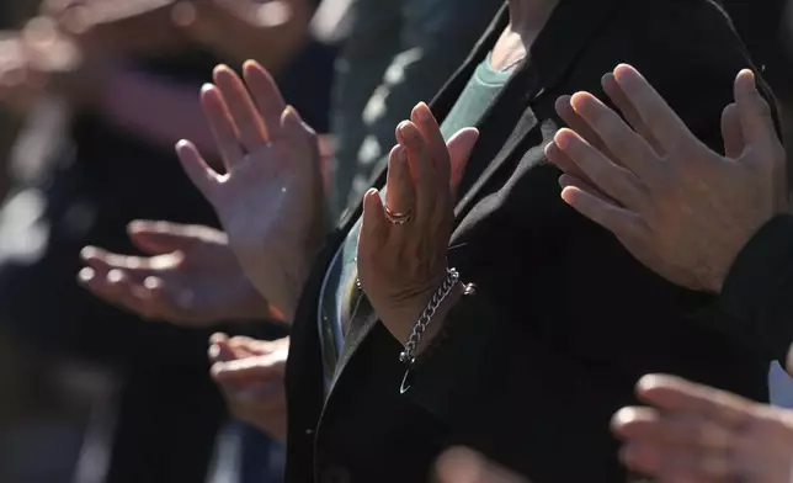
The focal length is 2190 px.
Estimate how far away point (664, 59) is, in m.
1.29
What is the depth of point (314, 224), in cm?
155.4
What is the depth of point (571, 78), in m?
1.32
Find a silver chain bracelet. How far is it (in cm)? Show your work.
Pixel: (427, 317)
Edge pixels: (403, 362), (454, 270)
Apparent size = sqrt((454 - 403)^2 + (362 - 270)^2) = 105 px
True size: about 6.3 cm
Distance from the camera = focal length * true size / apparent size = 2190 * 6.3 / 105 = 131.4 cm
